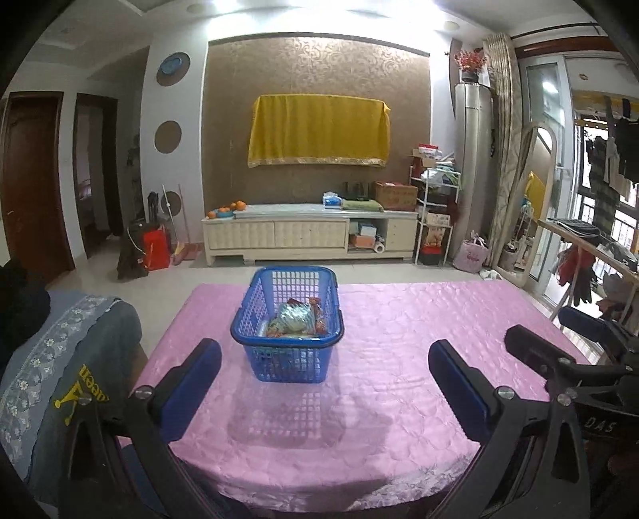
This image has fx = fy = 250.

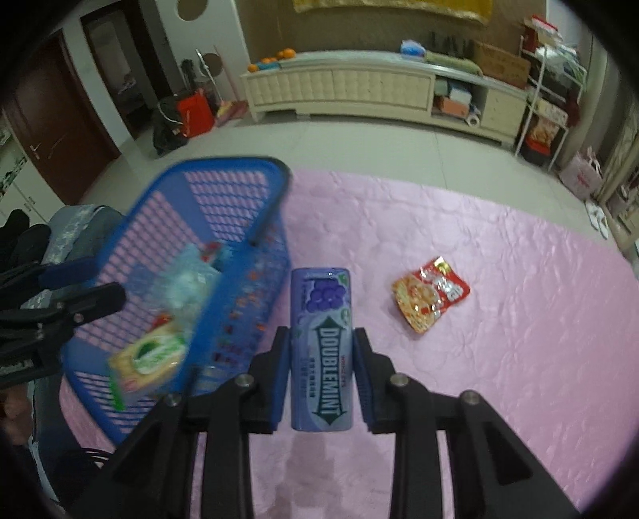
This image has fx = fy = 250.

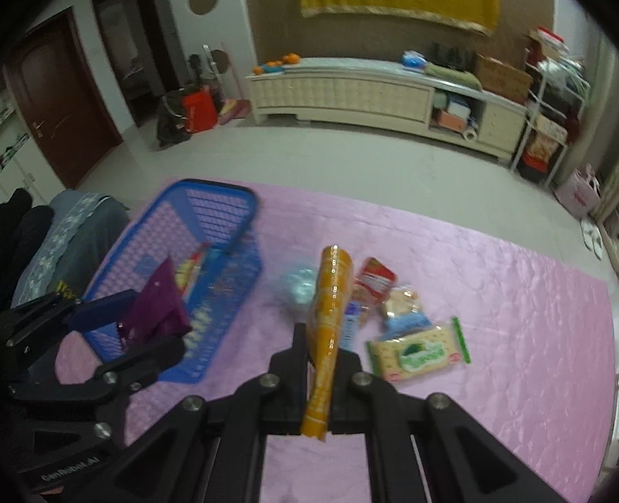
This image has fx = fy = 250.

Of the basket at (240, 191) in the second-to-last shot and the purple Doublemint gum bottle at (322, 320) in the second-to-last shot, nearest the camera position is the purple Doublemint gum bottle.
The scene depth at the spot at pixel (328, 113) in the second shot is 1.2 meters.
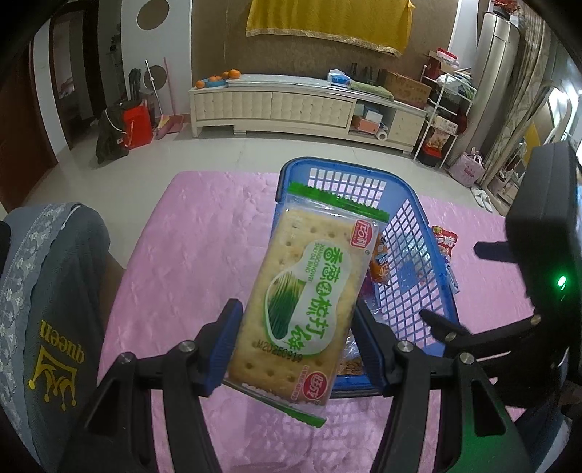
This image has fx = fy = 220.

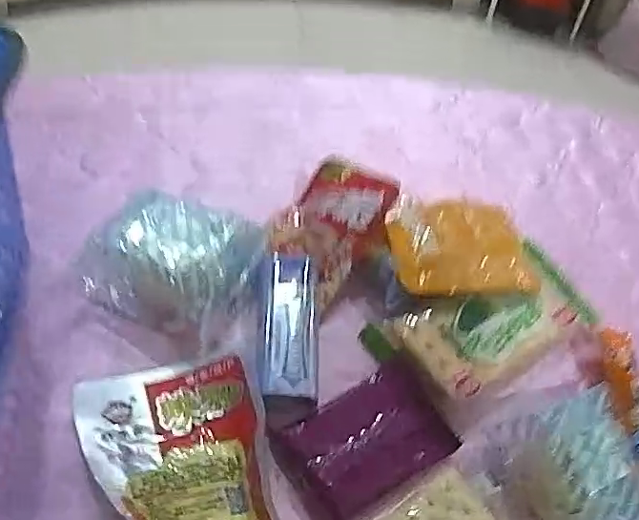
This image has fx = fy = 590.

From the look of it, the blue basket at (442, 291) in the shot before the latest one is 0.2 meters from the camera.
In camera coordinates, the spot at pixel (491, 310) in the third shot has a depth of 0.3 meters.
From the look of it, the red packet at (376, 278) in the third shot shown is 0.3 meters from the camera.
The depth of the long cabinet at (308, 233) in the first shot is 1.8 meters.
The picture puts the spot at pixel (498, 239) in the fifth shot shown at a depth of 0.3 meters.
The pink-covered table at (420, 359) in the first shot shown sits 0.5 meters from the camera.
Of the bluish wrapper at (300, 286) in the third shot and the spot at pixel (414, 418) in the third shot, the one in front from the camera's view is the spot at pixel (414, 418) in the third shot.
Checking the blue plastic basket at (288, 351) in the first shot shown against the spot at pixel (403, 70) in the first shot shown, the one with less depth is the blue plastic basket at (288, 351) in the first shot shown.
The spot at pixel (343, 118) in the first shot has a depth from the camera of 1.7 meters.
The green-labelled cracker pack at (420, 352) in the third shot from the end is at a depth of 0.3 meters.
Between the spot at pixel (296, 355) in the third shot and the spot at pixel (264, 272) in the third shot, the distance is 0.3 meters.
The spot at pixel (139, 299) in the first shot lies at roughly 1.3 meters from the camera.
